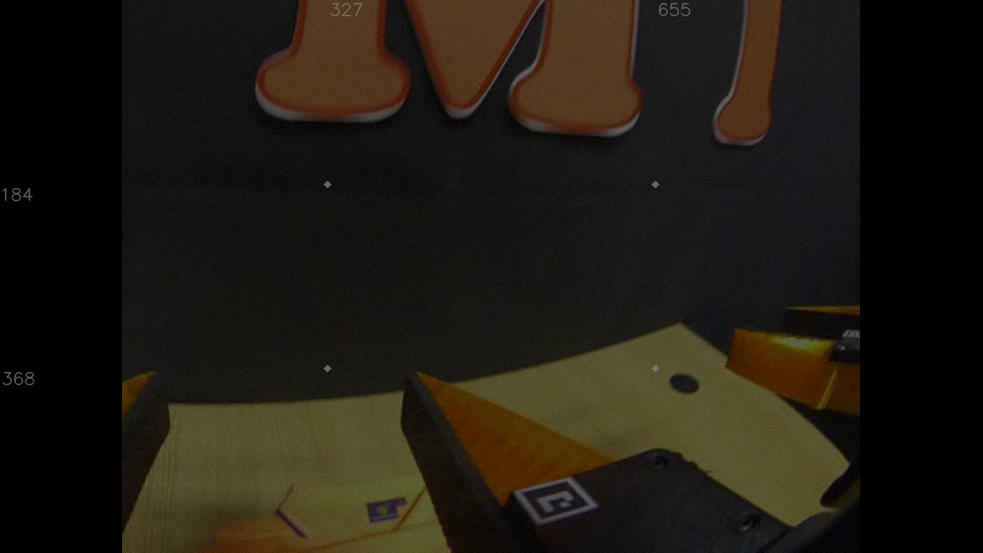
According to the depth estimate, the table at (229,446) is 453 millimeters from the camera.
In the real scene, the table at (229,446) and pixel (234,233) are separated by 298 millimeters, point to point.
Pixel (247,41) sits 274 millimeters from the camera.
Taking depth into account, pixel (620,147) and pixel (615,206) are 78 millimeters apart.
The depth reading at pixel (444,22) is 322 millimeters.
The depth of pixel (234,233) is 354 millimeters.
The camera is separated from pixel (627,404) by 673 millimeters.
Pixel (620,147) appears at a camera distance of 494 millimeters.
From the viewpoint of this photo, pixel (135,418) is 98 millimeters away.
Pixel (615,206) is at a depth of 540 millimeters.
